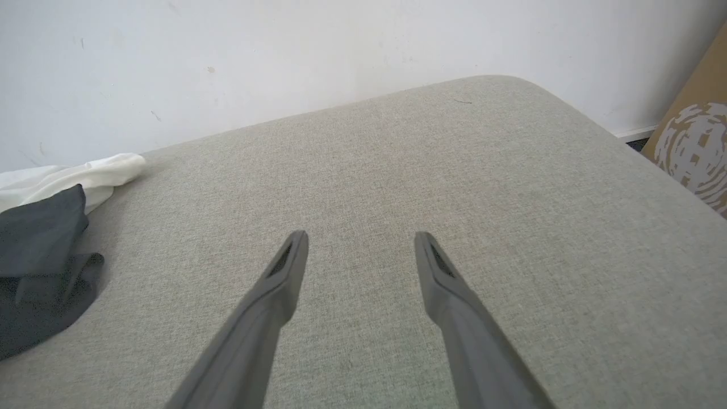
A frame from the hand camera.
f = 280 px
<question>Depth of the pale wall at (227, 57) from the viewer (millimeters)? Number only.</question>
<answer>416</answer>
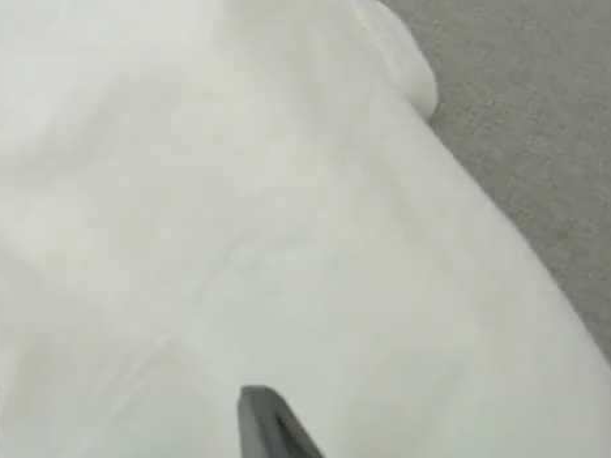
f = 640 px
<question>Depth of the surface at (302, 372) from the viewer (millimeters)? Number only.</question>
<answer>150</answer>
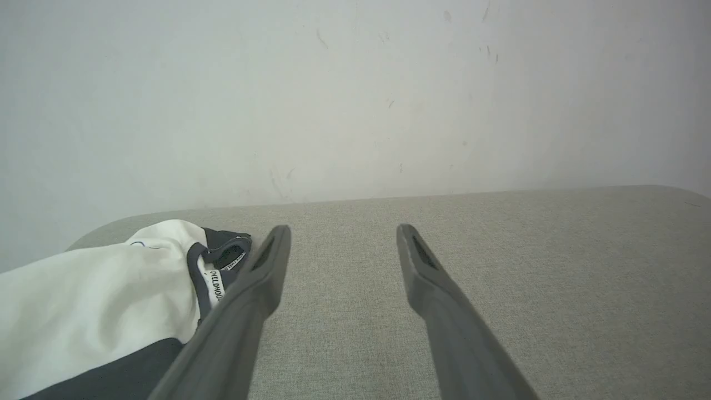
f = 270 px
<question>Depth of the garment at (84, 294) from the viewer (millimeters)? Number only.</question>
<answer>196</answer>
